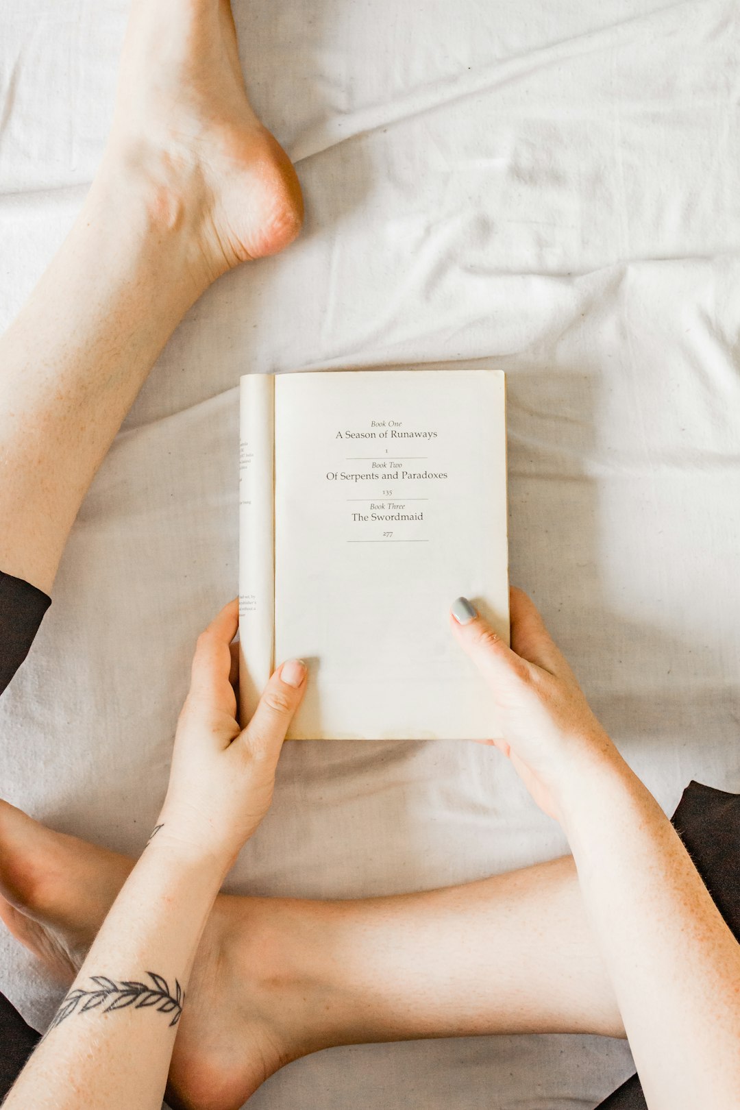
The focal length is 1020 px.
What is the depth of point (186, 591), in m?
0.679
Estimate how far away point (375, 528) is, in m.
0.645
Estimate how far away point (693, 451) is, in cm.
67.7
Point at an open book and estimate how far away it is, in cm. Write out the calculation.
Pixel: (373, 546)
Edges: (373, 373), (373, 736)
Size in the image = 736 − 373 = 363 px
Actual size ≈ 23.0 cm
Distance from the camera = focal length × actual size ÷ size in the image = 1020 × 23.0 ÷ 363 = 64.6 cm
